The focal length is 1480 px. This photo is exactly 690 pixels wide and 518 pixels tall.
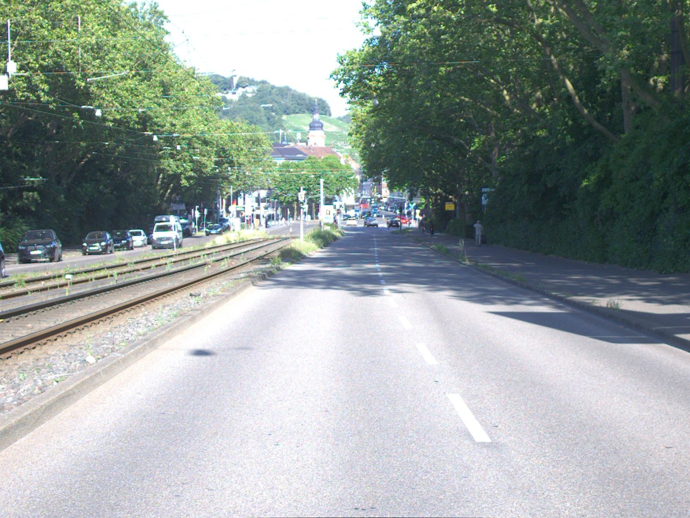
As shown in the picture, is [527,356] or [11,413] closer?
[11,413]

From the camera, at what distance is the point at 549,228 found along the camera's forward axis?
7205 centimetres

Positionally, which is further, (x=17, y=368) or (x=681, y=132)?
(x=681, y=132)

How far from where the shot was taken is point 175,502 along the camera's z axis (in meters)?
8.18

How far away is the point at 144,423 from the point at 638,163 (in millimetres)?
36010

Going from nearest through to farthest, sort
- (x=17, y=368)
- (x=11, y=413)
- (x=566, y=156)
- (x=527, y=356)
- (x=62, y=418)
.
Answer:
1. (x=11, y=413)
2. (x=62, y=418)
3. (x=17, y=368)
4. (x=527, y=356)
5. (x=566, y=156)

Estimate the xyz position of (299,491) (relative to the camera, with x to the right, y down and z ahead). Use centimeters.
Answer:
(-26, 133, 849)

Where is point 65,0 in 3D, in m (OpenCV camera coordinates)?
(-14.41, -13.21, 76.29)

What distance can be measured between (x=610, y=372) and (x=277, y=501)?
8112 millimetres

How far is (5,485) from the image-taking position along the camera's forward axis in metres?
8.53

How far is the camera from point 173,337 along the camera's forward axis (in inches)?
750

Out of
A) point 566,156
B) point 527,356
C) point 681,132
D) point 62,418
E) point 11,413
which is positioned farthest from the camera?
point 566,156

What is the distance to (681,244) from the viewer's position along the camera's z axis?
131 feet

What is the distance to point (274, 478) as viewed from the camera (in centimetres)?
890

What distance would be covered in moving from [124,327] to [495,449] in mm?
10731

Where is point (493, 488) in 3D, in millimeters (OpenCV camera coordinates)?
(869, 1334, 8637)

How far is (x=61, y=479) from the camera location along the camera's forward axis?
874 centimetres

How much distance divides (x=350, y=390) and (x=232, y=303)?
46.2ft

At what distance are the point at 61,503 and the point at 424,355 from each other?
9.52 m

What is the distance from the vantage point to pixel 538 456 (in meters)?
9.89

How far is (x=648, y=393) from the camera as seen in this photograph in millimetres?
13740

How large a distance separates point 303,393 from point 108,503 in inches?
211

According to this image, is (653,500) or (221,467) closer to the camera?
(653,500)
